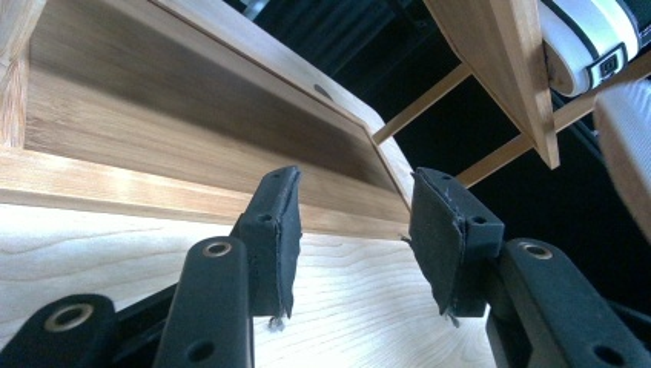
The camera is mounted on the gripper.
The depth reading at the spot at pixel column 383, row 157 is 20.9 in.
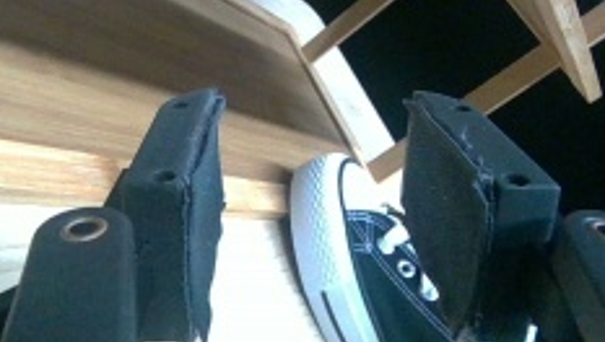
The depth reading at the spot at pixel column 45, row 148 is 8.0 in.
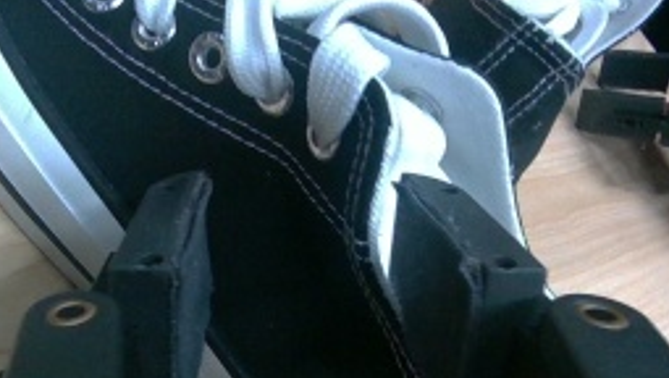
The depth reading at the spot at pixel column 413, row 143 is 4.3 in.
